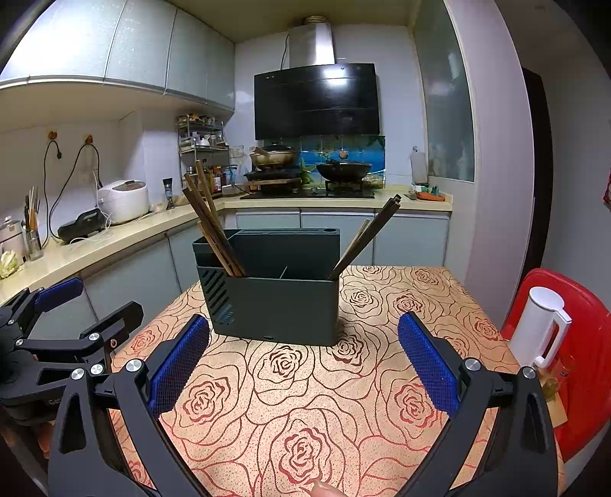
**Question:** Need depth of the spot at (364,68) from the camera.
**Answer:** 115.2 centimetres

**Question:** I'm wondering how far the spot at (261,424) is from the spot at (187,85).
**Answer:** 156.8 centimetres

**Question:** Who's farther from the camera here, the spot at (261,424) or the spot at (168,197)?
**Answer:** The spot at (168,197)

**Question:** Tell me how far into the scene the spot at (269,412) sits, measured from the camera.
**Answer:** 22.6 centimetres

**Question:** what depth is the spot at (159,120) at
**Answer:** 105.9 centimetres

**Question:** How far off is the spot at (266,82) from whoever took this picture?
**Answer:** 132.1 centimetres

